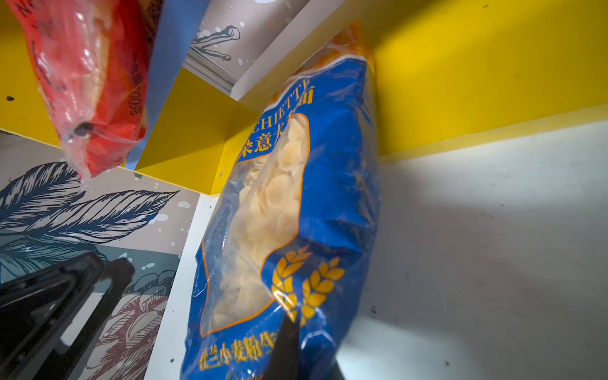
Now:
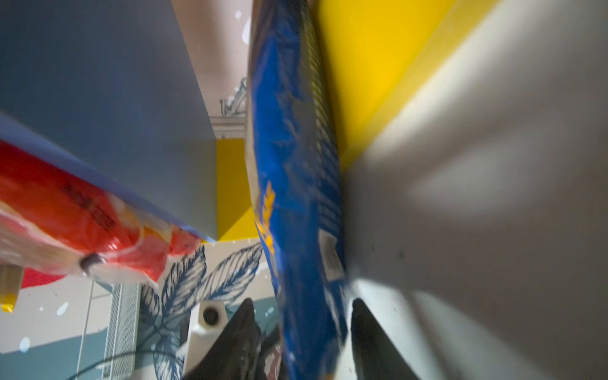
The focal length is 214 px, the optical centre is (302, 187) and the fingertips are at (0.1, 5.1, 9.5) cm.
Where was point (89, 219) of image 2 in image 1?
[127, 96]
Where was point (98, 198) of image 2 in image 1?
[143, 82]
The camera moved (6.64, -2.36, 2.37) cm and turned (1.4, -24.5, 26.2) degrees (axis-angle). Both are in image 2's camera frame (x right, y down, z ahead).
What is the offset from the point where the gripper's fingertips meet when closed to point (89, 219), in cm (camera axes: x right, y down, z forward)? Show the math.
Match in image 1: (127, 96)
Lens distortion: small
Corrected for the turn = (127, 96) rotated by (-1.4, 24.5, -26.2) degrees = (229, 170)
Shift in x = 229 - 89 = 140 px
Pixels from centre = 229 - 302 = -73 px
Depth = (focal length * move right - pixels from centre * move ahead) / shift = (214 * 6.64 - (-73) * 2.37) / 140 = (1420.96 - (-173.01)) / 140 = 1593.97 / 140 = 11.4 cm
Right of the camera = (x - centre x) * depth / focal length = (89 - 302) * 11.4 / 214 = -11.3 cm
Down from the camera = (y - centre y) * depth / focal length = (219 - 187) * 11.4 / 214 = 1.7 cm
From the fingertips = (right, down, depth) - fingertips = (-11.3, 1.7, 11.4) - (0.1, 5.1, 9.5) = (-11.4, -3.4, 1.9) cm
If I closed now, would that point be between the fingertips? no
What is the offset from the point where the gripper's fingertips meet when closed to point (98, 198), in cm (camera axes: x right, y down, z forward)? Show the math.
Match in image 1: (143, 82)
Lens distortion: small
Corrected for the turn = (143, 82) rotated by (-1.4, 24.5, -26.2) degrees = (234, 155)
Shift in x = 234 - 98 = 136 px
Pixels from centre = 234 - 302 = -68 px
Depth = (focal length * move right - pixels from centre * move ahead) / shift = (214 * 6.64 - (-68) * 2.37) / 136 = (1420.96 - (-161.16)) / 136 = 1582.12 / 136 = 11.6 cm
Right of the camera = (x - centre x) * depth / focal length = (98 - 302) * 11.6 / 214 = -11.1 cm
Down from the camera = (y - centre y) * depth / focal length = (198 - 187) * 11.6 / 214 = 0.6 cm
From the fingertips = (right, down, depth) - fingertips = (-11.1, 0.6, 11.6) - (0.1, 5.1, 9.5) = (-11.2, -4.5, 2.1) cm
If I closed now, would that point be between the fingertips? no
